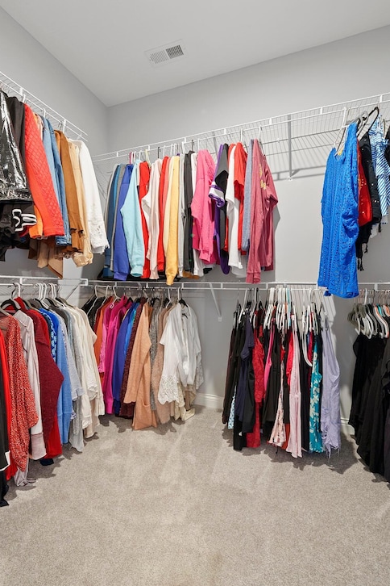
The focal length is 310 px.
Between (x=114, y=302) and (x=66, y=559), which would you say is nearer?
(x=66, y=559)

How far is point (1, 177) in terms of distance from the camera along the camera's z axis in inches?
54.6

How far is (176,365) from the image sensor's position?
2321 mm

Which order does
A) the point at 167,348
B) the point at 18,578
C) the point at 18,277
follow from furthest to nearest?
the point at 167,348 > the point at 18,277 > the point at 18,578

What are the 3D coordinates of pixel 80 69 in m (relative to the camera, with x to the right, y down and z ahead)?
(-1.01, -1.97, 2.65)

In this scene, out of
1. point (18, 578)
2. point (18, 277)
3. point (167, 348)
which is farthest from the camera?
point (167, 348)

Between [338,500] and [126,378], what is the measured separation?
1.56 metres

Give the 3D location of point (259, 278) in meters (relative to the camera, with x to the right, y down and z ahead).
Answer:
(0.43, -0.10, 2.07)

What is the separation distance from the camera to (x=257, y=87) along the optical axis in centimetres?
259

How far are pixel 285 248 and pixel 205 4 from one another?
1787 millimetres

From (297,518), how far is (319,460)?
58cm

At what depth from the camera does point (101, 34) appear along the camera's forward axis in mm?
2278

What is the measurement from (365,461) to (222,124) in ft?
9.12

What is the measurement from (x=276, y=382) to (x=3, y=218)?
5.99 feet

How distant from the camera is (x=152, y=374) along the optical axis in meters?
2.37

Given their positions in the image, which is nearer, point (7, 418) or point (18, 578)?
point (18, 578)

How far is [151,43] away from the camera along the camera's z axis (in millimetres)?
2363

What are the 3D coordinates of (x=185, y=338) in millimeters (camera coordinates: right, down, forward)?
(-77, 366, 2455)

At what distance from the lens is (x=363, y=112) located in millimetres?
2086

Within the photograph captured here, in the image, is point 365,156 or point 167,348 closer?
point 365,156

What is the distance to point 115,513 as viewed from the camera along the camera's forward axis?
155 centimetres

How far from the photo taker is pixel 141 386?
2.34 m

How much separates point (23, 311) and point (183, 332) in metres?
1.15
